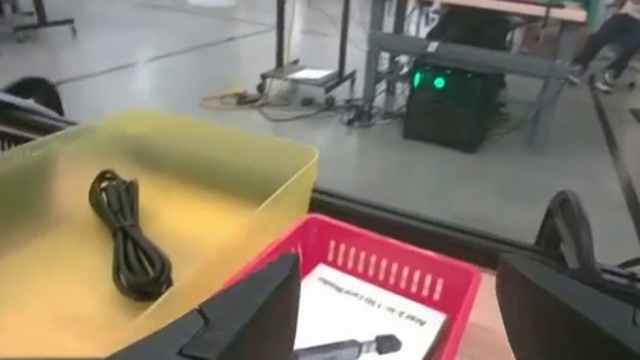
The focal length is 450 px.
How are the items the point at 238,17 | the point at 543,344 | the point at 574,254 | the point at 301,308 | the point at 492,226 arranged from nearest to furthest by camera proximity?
the point at 543,344, the point at 301,308, the point at 574,254, the point at 492,226, the point at 238,17

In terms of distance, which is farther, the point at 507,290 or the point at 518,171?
the point at 518,171

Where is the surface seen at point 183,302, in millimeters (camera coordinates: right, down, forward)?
(-63, 57, 215)

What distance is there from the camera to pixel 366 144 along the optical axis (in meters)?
2.74

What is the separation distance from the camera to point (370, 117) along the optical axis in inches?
122.70

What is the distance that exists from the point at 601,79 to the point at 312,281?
14.255ft

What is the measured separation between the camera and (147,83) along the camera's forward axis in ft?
11.37

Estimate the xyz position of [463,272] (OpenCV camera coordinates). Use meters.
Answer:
(0.081, 0.052, 0.248)

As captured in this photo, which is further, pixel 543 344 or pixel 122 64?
pixel 122 64

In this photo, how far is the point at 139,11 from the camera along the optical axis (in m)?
5.30

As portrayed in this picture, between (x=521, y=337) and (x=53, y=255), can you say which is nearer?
(x=521, y=337)

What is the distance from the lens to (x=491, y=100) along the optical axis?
2.73 metres

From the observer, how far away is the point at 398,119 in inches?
123.44

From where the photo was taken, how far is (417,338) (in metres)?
0.23

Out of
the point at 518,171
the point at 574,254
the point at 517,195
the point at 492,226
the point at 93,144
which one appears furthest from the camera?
the point at 518,171

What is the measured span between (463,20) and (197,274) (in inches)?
123.63

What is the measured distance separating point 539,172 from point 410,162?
75.2 centimetres

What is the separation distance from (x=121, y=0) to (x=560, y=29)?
486.9cm

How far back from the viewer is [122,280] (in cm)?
28.1

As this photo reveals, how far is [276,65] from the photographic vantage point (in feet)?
12.16

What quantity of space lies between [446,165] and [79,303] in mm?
2414

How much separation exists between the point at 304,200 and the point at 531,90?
322.4 cm

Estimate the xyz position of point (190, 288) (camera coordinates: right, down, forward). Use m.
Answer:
(-0.061, 0.052, 0.220)
